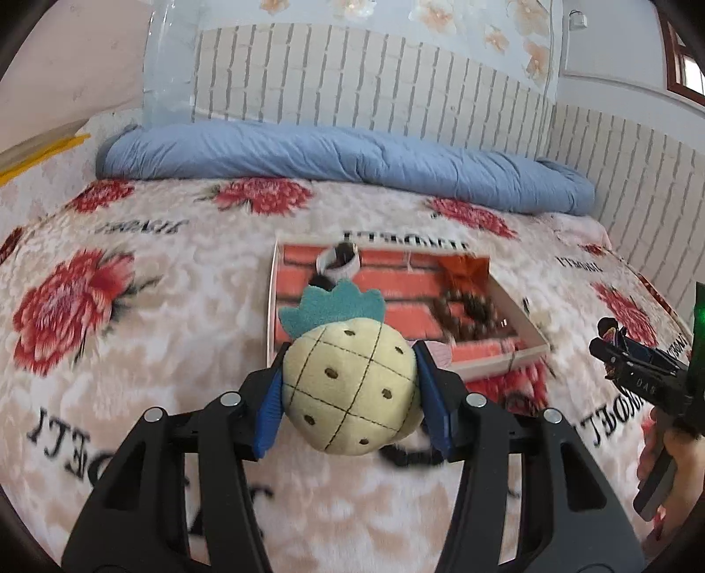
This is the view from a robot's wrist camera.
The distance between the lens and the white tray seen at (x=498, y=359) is 24.5 cm.
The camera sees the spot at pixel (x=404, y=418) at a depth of 9.0 cm.
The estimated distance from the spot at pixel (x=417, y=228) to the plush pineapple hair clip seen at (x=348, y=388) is 51.8 cm.
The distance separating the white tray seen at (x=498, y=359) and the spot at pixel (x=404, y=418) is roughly 20.6 cm.
